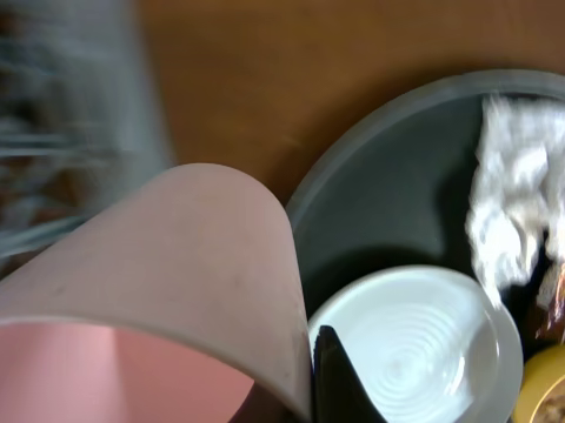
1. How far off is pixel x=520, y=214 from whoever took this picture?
approximately 26.7 cm
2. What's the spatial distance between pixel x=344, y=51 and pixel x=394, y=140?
approximately 7.5 cm
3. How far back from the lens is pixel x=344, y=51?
approximately 27.5 cm
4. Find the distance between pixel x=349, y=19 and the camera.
approximately 27.1 cm
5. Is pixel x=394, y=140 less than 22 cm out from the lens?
no
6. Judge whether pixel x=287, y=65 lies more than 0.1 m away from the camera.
yes
